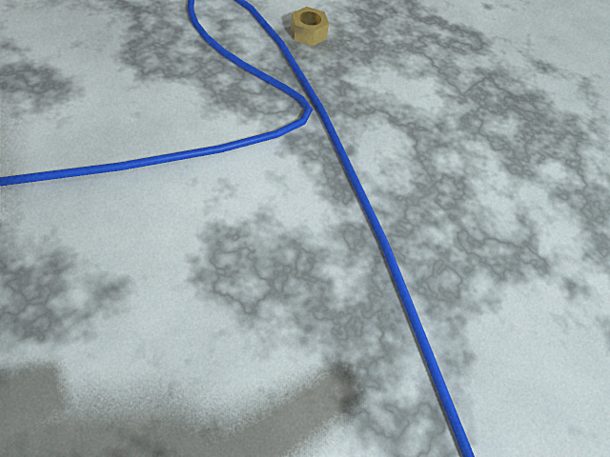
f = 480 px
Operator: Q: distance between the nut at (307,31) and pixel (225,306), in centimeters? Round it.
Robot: 16cm
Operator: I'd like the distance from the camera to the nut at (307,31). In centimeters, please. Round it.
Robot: 27cm
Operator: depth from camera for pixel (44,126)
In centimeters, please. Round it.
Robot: 23cm
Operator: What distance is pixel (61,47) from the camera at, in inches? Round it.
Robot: 10in
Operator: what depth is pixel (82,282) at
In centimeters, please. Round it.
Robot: 19cm
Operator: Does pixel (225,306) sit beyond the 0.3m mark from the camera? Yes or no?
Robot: No
